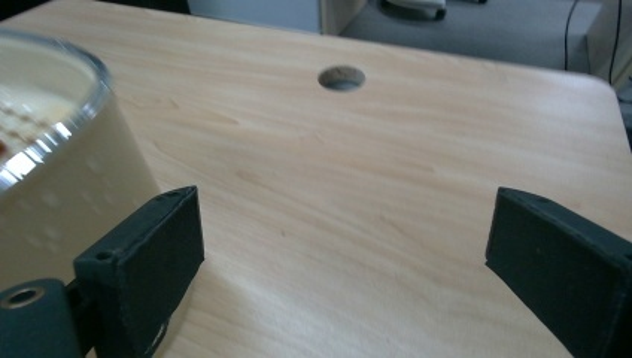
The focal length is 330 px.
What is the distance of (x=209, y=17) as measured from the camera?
170.7cm

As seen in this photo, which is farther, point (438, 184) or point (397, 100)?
point (397, 100)

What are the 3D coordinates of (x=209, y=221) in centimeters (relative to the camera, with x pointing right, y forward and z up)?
(-7.5, 23.1, -3.0)

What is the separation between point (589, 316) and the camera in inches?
2.53

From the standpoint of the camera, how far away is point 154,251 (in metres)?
0.069

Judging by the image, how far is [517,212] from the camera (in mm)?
81

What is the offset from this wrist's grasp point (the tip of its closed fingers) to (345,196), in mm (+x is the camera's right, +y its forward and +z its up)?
(13, 126, -6)

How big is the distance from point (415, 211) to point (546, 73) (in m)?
0.232

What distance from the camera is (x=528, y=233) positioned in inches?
3.09

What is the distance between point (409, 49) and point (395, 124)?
0.134m

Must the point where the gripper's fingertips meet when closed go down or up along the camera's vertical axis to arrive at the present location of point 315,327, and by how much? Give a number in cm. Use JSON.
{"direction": "down", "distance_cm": 7.6}

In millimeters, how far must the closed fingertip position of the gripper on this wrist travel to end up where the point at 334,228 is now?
112

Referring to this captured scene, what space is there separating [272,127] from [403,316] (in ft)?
0.624

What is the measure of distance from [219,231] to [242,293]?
4.9 cm

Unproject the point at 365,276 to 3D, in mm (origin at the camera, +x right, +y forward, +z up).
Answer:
(31, 197, -60)

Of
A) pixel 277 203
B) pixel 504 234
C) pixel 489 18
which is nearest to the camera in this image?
pixel 504 234

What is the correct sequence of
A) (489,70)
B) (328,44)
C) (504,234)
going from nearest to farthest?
(504,234)
(489,70)
(328,44)

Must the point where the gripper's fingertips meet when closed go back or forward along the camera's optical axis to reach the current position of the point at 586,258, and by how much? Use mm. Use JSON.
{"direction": "back", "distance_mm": 48}

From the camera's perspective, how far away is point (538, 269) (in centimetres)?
7.6

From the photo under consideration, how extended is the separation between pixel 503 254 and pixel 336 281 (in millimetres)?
123

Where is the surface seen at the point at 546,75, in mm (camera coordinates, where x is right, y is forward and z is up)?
(233, 324, 104)

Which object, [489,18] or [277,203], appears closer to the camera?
[277,203]

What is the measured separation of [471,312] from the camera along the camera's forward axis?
180mm

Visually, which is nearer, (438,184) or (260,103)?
(438,184)

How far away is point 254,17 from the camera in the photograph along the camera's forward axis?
1.600m

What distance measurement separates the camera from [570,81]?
316 mm

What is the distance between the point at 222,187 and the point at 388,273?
138 mm
